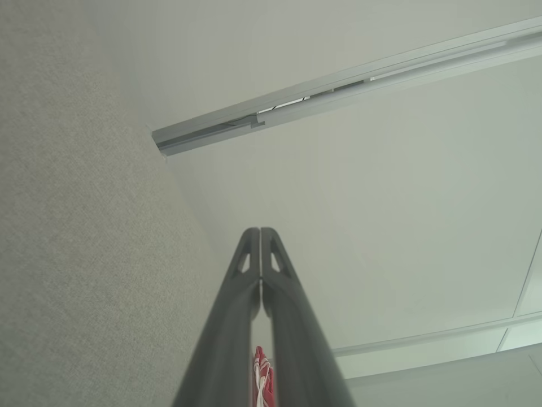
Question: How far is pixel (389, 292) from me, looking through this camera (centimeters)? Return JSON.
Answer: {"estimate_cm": 98.6}

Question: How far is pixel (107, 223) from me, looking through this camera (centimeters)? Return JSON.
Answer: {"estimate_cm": 22.8}

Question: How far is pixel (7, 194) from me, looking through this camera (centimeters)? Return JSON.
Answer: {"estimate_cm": 15.1}

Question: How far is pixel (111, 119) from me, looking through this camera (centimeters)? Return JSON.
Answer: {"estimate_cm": 28.0}

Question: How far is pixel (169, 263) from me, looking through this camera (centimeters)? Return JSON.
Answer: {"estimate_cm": 31.1}

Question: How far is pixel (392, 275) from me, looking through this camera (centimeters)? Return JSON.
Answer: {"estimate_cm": 94.4}

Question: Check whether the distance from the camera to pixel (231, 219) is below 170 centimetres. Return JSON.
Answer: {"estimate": true}

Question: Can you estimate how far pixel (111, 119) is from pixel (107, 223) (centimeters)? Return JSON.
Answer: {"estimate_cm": 11.8}

